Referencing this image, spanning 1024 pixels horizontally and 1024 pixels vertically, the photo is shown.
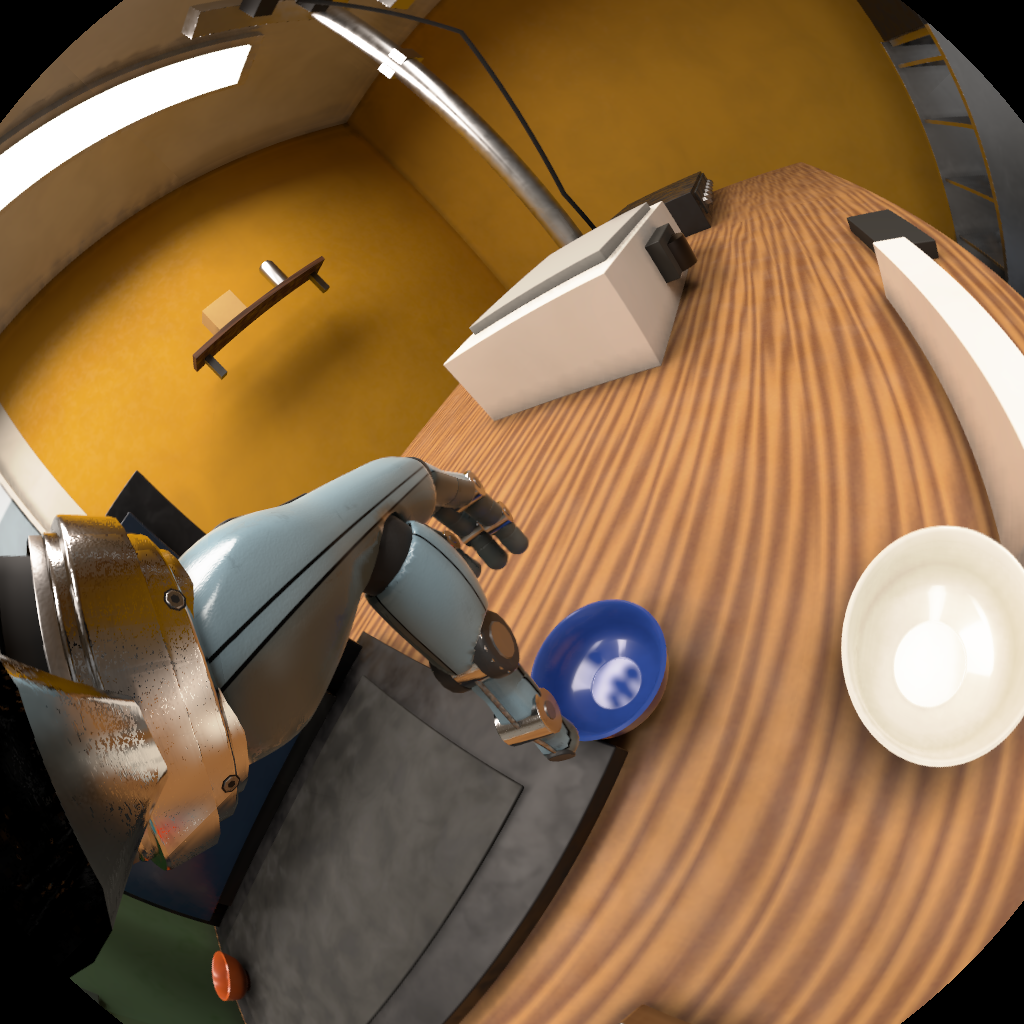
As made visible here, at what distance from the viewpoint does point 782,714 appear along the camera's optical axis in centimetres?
16.5

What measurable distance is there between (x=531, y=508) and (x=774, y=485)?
0.29 metres

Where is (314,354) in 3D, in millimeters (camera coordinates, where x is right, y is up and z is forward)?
(-1160, 925, 1944)

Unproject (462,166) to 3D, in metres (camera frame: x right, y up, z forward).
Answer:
(-0.382, 2.665, 2.133)

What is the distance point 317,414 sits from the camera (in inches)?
77.26

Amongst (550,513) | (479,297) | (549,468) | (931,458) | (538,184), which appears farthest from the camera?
(479,297)

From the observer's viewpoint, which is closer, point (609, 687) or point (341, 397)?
point (609, 687)

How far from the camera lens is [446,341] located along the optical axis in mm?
2588

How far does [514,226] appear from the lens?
8.125 feet

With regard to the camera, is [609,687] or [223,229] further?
[223,229]

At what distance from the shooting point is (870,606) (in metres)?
0.14

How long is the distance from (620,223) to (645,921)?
927 millimetres

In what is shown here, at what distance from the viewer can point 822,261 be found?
1.295 feet

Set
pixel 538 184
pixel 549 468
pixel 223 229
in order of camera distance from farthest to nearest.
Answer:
pixel 223 229
pixel 538 184
pixel 549 468

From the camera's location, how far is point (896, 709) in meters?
0.11

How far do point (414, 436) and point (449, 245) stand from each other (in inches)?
68.03

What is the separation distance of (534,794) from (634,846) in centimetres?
7.6

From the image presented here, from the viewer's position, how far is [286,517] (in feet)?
0.24

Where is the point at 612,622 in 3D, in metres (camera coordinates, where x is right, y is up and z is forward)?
(0.073, -0.080, 0.267)

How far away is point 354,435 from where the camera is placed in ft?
6.94

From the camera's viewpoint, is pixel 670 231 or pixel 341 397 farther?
pixel 341 397

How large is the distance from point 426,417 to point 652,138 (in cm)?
243.7

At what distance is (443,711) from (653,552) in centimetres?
23.3
